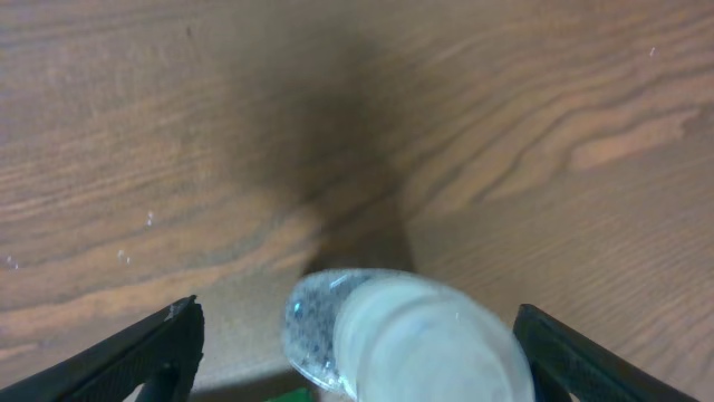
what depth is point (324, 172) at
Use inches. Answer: 9.6
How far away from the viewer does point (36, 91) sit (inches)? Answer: 9.3
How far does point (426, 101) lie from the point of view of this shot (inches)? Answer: 10.2
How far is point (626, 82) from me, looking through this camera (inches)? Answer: 10.9
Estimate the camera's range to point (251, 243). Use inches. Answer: 9.1
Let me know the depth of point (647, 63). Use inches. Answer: 11.1
